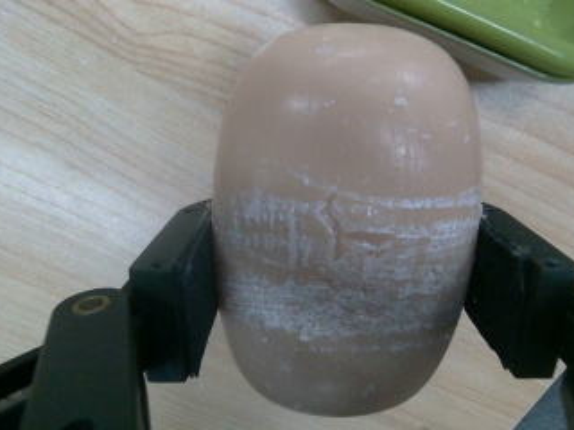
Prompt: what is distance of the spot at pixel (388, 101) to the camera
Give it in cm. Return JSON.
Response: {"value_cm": 6.5}

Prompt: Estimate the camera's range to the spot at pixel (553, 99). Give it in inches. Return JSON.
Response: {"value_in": 4.9}

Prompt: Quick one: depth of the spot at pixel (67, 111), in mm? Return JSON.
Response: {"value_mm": 132}

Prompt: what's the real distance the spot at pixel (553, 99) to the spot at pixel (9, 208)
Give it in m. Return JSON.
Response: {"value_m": 0.192}

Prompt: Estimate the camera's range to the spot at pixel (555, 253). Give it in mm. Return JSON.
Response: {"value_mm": 69}

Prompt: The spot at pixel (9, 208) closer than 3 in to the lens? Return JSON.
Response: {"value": false}

